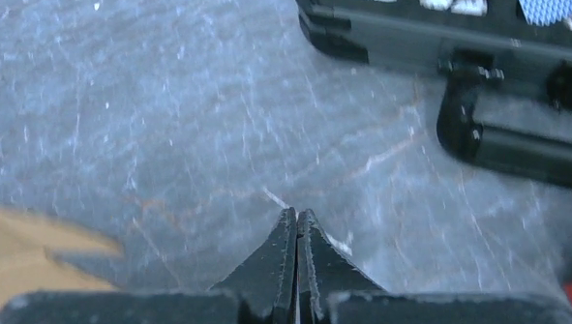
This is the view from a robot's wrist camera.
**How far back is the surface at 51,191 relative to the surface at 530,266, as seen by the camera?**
Just about 6.9 cm.

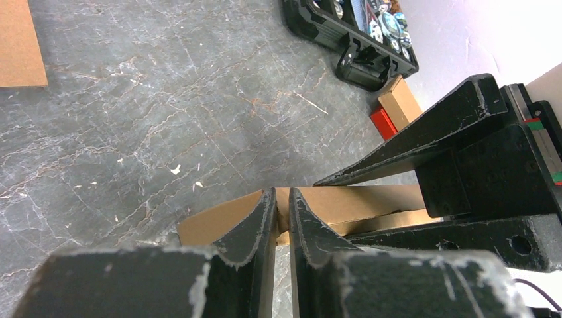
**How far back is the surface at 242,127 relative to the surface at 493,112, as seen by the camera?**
Just about 20.5 cm.

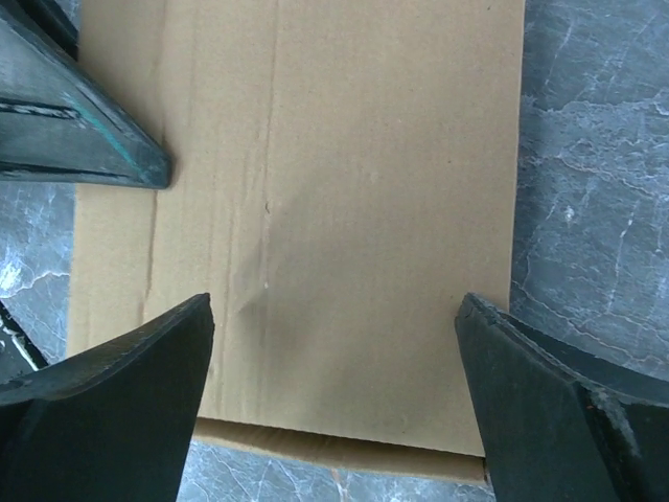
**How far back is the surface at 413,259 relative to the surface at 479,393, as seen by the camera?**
Just about 3.3 cm.

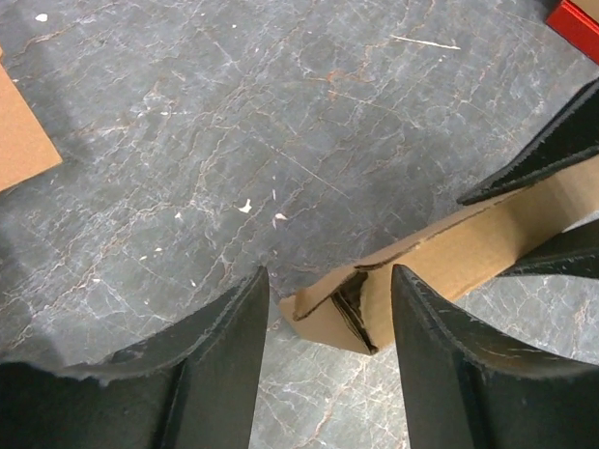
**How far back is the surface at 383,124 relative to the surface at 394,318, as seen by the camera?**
Just about 20.9 cm.

